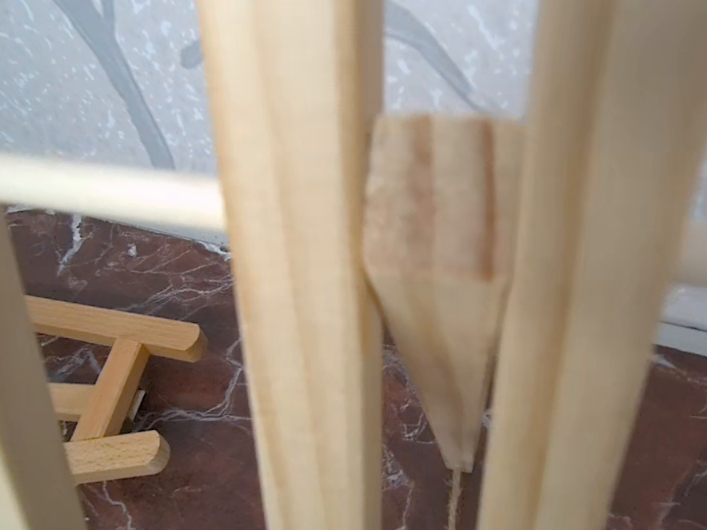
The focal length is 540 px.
Q1. Estimate how far from the lens the point at (70, 106) is.
[A] 907 millimeters
[B] 226 millimeters
[C] 1819 millimeters
[D] 452 millimeters
A1. D

Q2. Say the depth of the point at (127, 287).
[A] 135 millimeters
[B] 422 millimeters
[C] 288 millimeters
[D] 197 millimeters
A2. B

Q3. How far away does the point at (126, 346) sit from the point where this was shot?
[A] 1327 millimeters
[B] 177 millimeters
[C] 677 millimeters
[D] 346 millimeters
A3. D

Q4. From this vantage point, how far off is the point at (686, 452)?
[A] 1068 millimeters
[B] 556 millimeters
[C] 289 millimeters
A4. C

Q5. Between the point at (157, 523) and the point at (32, 97), which is at greater depth?
[A] the point at (157, 523)
[B] the point at (32, 97)
A5. B

Q6. dist the point at (32, 97) to the point at (686, 452)?
[A] 529 millimeters
[B] 948 millimeters
[C] 296 millimeters
A6. A

